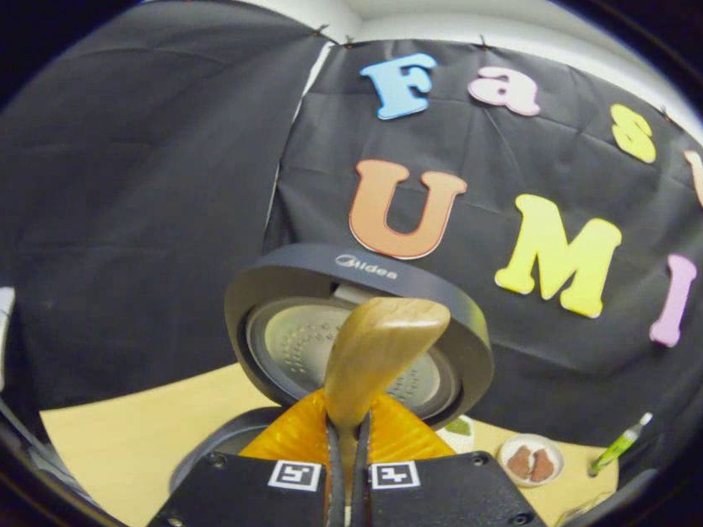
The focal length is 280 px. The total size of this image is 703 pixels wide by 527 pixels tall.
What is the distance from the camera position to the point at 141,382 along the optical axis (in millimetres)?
766

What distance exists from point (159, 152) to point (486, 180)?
1.05 meters

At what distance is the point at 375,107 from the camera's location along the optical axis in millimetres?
751

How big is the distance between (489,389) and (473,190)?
634 millimetres

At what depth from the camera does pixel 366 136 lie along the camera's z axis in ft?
2.51

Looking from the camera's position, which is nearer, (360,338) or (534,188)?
(360,338)

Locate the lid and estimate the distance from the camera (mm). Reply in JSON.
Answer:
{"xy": [309, 281], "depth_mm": 148}

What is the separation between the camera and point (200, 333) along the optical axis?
833 mm

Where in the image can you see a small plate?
(532, 462)

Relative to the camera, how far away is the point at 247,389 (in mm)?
492

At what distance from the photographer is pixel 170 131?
680 millimetres

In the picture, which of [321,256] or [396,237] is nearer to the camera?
[321,256]

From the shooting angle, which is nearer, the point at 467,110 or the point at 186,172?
the point at 467,110

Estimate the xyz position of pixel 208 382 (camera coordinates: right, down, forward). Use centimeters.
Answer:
(-31.3, 29.1, 47.7)

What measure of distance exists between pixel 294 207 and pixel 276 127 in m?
0.32

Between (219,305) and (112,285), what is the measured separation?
1.524 feet

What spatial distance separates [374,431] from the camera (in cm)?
9.0

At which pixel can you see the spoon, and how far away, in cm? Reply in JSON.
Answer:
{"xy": [385, 344], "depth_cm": 8.3}

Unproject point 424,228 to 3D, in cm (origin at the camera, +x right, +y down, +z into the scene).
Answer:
(19.7, -10.8, 71.1)

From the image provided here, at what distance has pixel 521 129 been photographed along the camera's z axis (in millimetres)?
588
